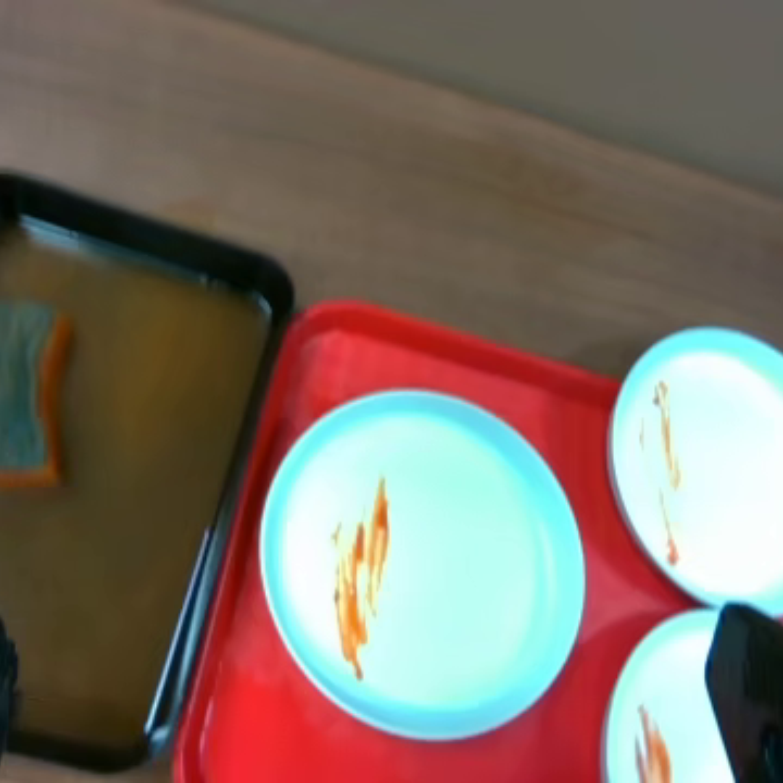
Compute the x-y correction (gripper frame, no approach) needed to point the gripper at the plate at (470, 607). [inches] 2.5 in to the right and 8.2 in down
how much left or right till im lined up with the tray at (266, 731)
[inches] 1.7 in to the left
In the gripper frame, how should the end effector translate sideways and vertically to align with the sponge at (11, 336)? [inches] 6.8 in to the left and 2.3 in down
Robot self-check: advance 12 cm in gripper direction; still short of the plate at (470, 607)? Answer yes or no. Yes
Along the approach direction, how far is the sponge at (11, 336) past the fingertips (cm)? Around 25.8 cm
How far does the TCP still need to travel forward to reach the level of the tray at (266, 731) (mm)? Around 164 mm
